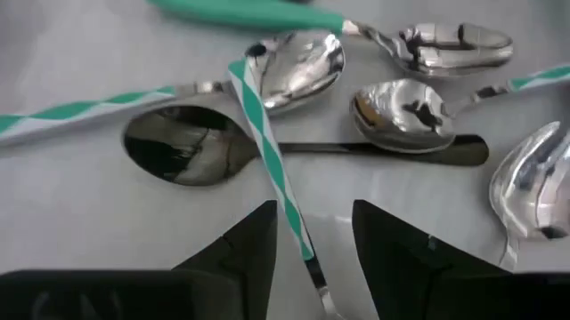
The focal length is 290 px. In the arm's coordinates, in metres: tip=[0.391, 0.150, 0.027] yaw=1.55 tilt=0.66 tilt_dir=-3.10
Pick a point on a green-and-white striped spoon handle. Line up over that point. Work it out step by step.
Green-and-white striped spoon handle: pixel (66, 116)
Spot straight below the gripper: (312, 216)
Offset right in the image ≈ -0.116 m
Offset up in the image ≈ 0.047 m
Image right, in the arm's axes = (cos(yaw), sin(yaw)) = (cos(1.55), sin(1.55)) = (0.021, 1.000)
Image up, in the arm's axes = (-sin(yaw), cos(yaw)) = (-1.000, 0.021)
Move = offset right × image right + offset up × image up = -0.116 × (0.021, 1.000) + 0.047 × (-1.000, 0.021) = (-0.049, -0.115) m
Target = tip + move = (0.391, 0.150) + (-0.049, -0.115) = (0.342, 0.035) m
Distance to move = √((-0.049)² + (-0.115)²) = 0.125 m
Already lined up (within 0.02 m)? 0.125 ≥ 0.02, so no
